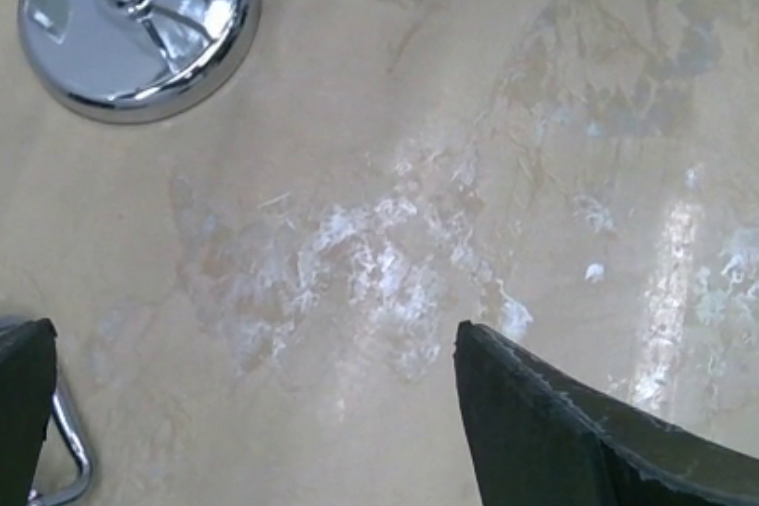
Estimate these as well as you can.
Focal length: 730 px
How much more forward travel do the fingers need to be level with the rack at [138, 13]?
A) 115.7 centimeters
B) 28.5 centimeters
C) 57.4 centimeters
B
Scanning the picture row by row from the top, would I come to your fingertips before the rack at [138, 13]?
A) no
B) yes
A
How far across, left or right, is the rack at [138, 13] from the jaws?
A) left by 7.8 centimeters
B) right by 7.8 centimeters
A
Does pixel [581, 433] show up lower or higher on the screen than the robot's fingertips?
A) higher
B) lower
B
